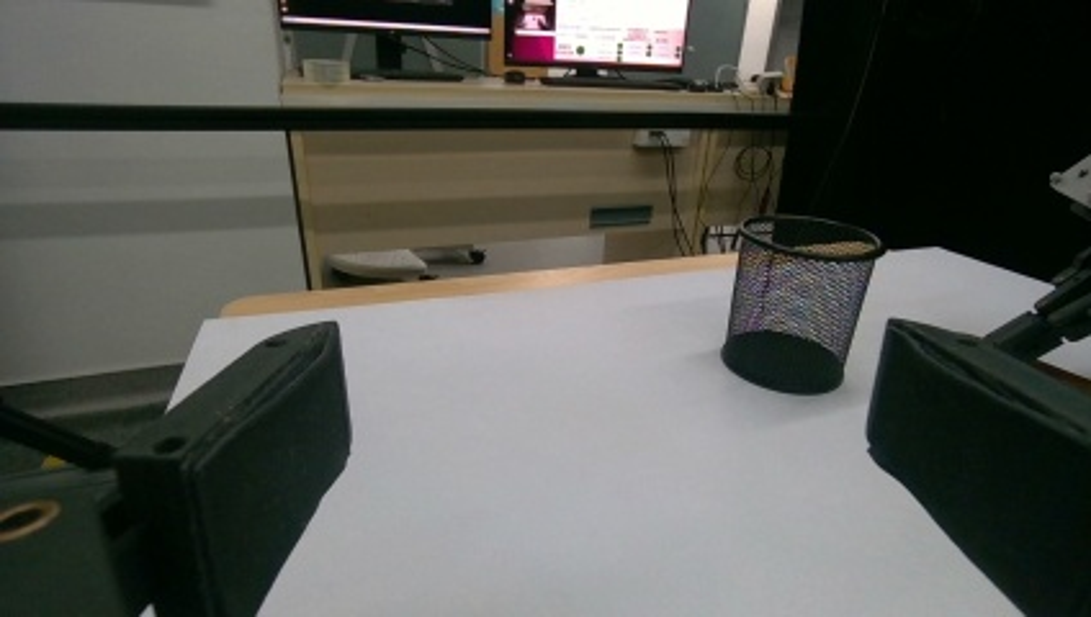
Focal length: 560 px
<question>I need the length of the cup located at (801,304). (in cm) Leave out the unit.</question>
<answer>12.8</answer>
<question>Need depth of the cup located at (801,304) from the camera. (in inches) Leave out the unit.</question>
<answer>13.5</answer>
